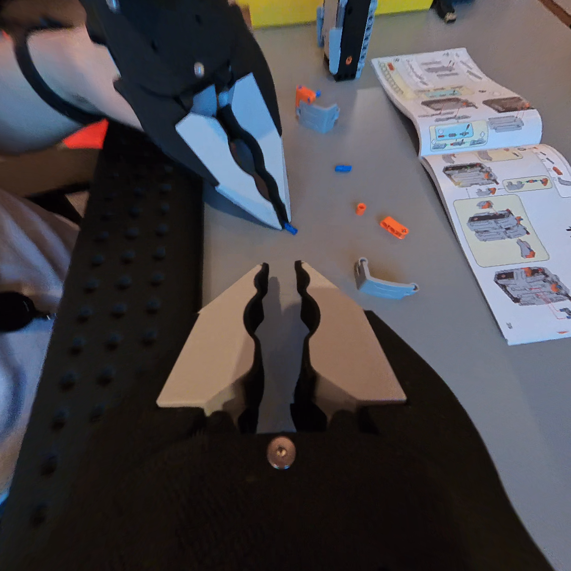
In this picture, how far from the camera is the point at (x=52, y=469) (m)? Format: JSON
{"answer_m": 0.132}
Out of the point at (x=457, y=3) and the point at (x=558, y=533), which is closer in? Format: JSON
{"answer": "point at (x=558, y=533)"}
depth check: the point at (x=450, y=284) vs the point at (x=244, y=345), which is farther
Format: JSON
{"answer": "point at (x=450, y=284)"}
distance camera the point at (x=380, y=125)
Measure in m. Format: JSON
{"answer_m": 0.264}
